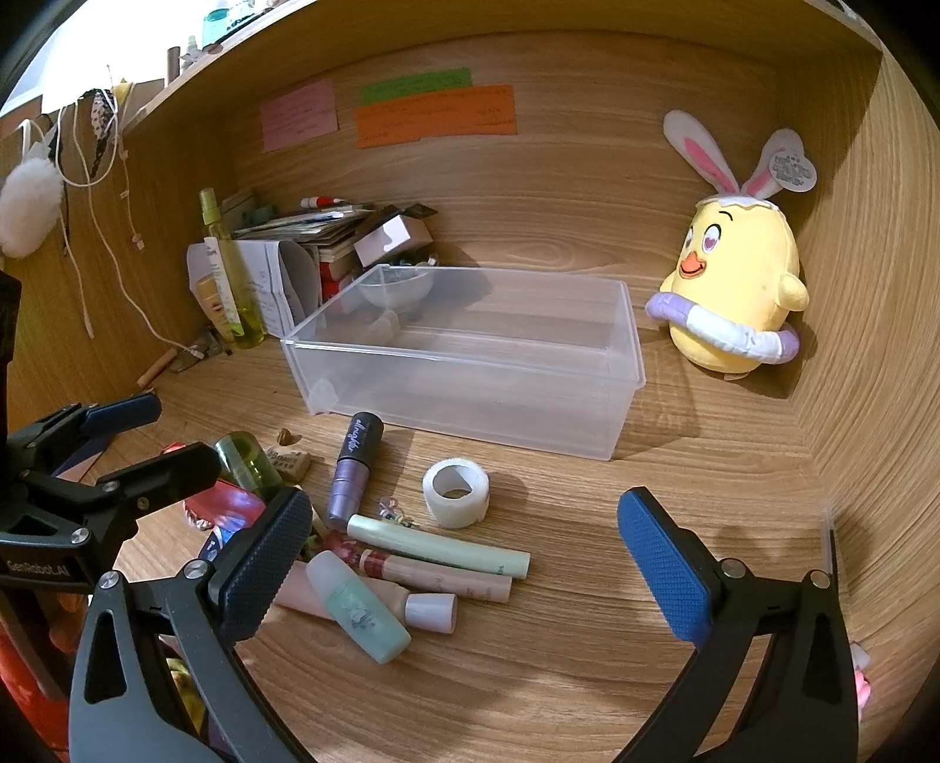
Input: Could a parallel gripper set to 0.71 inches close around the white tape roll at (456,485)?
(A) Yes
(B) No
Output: B
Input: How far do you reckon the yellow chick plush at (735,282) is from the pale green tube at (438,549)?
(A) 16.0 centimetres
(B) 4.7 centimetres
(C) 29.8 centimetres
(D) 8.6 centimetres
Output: C
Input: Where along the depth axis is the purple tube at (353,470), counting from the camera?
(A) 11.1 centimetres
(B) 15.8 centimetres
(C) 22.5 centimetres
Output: C
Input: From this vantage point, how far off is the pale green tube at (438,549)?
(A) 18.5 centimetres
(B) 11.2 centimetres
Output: A
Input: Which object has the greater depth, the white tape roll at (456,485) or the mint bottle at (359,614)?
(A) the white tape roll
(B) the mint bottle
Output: A
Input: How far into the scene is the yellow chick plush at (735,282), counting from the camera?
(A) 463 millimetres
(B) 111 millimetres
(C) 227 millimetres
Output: C
